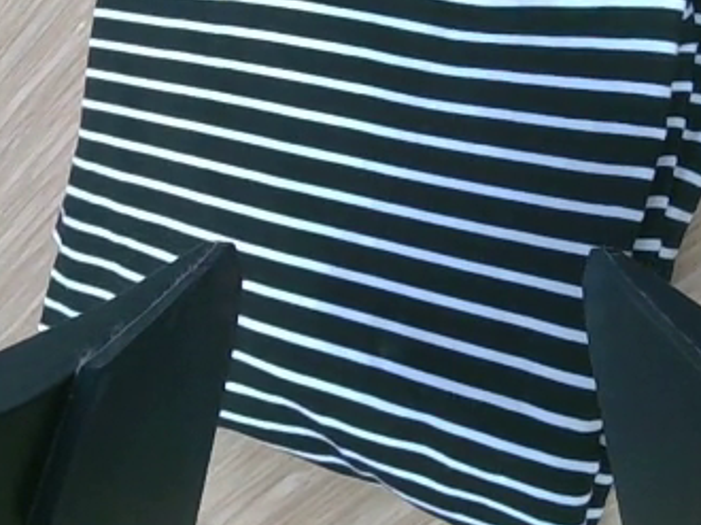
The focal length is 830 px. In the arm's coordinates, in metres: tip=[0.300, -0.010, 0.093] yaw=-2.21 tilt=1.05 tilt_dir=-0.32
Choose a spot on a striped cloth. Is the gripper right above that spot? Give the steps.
Striped cloth: pixel (425, 37)
Where the gripper would land: (521, 264)
Error right in the image ≈ -0.024 m
Error up in the image ≈ 0.057 m
Image right, in the arm's axes = (cos(yaw), sin(yaw)) = (cos(-2.21), sin(-2.21)) = (-0.597, -0.803)
Image up, in the arm's axes = (-sin(yaw), cos(yaw)) = (0.803, -0.597)
Move = error right × image right + error up × image up = -0.024 × (-0.597, -0.803) + 0.057 × (0.803, -0.597) = (0.060, -0.015) m
Target = tip + move = (0.300, -0.010) + (0.060, -0.015) = (0.360, -0.025) m
Length of the move = √(0.060² + (-0.015)²) = 0.062 m
Lined up (within 0.02 m)? 0.062 ≥ 0.02, so no
